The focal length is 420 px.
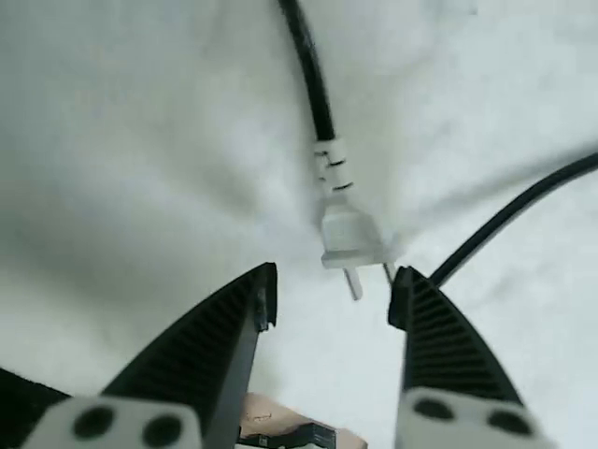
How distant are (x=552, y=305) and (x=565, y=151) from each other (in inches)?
2.28

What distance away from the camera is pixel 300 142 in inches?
4.61

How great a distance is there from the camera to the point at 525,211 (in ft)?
0.41

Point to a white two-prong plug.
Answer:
(350, 235)

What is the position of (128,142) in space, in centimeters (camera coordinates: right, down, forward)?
(-4.7, -2.1, 12.0)

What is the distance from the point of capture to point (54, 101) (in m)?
0.12

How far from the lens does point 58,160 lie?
0.409ft

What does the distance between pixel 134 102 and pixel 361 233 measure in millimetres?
75

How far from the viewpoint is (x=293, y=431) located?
0.20 m

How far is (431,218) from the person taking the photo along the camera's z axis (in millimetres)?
128

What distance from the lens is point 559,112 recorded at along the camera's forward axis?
0.11 m

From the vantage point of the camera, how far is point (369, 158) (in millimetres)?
118

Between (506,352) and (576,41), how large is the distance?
0.11 meters

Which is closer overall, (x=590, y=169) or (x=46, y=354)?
(x=590, y=169)

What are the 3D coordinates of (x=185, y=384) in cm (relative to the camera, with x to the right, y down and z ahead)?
(-2.2, 3.3, 8.5)

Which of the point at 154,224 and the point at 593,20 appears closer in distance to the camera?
the point at 593,20

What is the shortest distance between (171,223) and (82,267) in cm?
4.0

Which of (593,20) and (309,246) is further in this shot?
(309,246)
